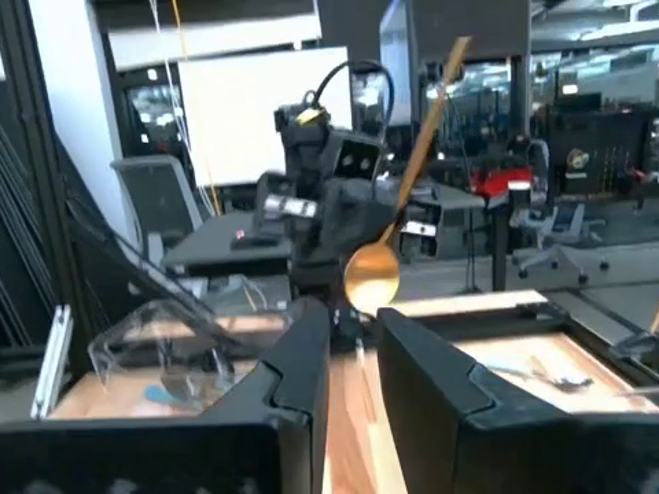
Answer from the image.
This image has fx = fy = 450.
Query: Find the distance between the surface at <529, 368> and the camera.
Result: The surface at <529, 368> sits about 58.7 centimeters away.
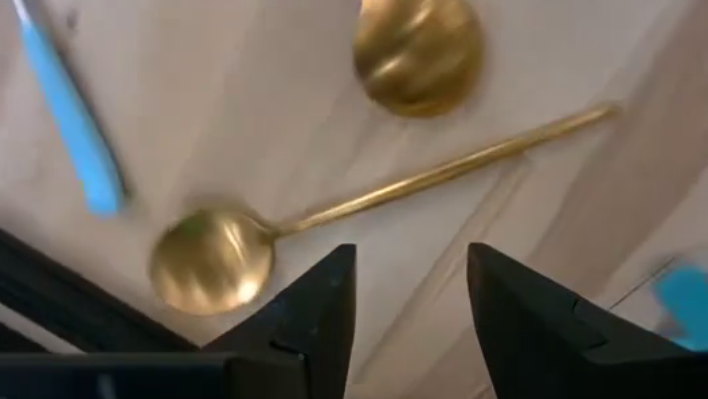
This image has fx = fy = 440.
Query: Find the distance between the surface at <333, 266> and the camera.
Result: The surface at <333, 266> sits about 9.0 centimeters away.
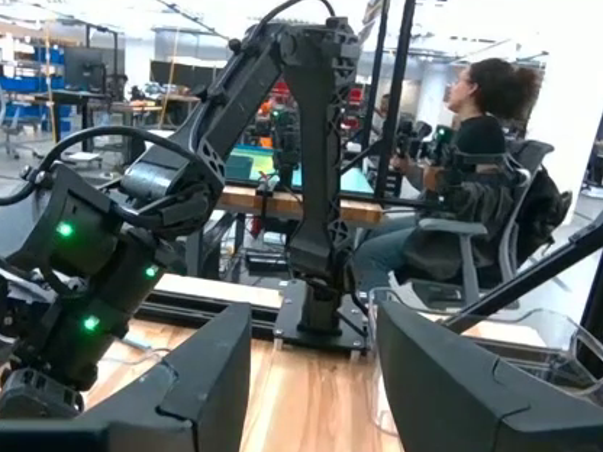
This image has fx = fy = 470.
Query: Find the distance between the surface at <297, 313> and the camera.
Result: The surface at <297, 313> sits about 70.4 centimeters away.
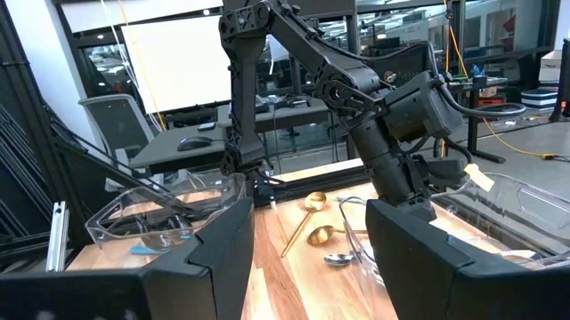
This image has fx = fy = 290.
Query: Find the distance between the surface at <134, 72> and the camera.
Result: The surface at <134, 72> sits about 283.0 centimeters away.
